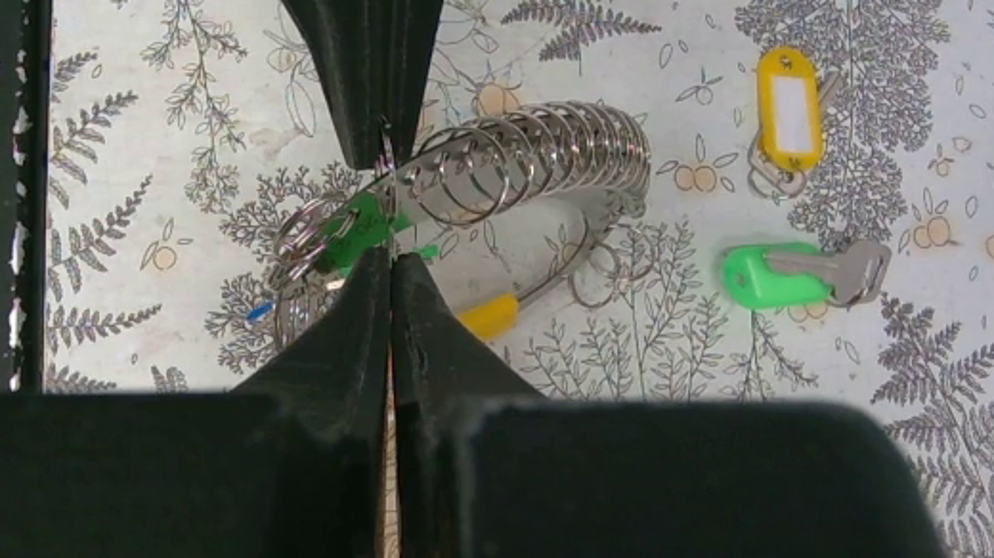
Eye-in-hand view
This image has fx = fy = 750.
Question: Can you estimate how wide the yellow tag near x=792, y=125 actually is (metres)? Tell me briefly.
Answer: The width of the yellow tag near x=792, y=125 is 0.021 metres.

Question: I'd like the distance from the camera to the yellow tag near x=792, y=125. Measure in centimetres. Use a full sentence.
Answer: The distance from the camera to the yellow tag near x=792, y=125 is 27.3 centimetres.

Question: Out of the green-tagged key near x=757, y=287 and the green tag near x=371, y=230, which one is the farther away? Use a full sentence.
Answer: From the camera's viewpoint, the farther of the green-tagged key near x=757, y=287 and the green tag near x=371, y=230 is the green-tagged key.

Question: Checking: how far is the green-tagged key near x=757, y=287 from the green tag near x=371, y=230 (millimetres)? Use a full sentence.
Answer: The vector from the green-tagged key near x=757, y=287 to the green tag near x=371, y=230 has a length of 163 millimetres.

